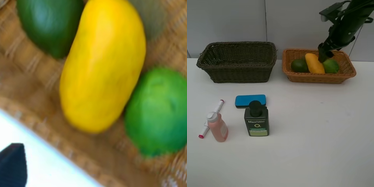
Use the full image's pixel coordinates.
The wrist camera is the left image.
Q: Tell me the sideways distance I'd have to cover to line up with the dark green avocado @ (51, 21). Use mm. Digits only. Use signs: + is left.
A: 45
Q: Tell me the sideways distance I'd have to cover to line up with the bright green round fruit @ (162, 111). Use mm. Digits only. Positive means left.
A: -47
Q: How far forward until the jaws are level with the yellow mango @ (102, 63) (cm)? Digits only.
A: 8
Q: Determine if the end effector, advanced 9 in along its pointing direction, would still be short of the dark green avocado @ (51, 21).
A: No.
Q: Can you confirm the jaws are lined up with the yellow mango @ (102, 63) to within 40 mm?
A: Yes.
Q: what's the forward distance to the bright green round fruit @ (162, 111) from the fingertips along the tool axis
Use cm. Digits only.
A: 8
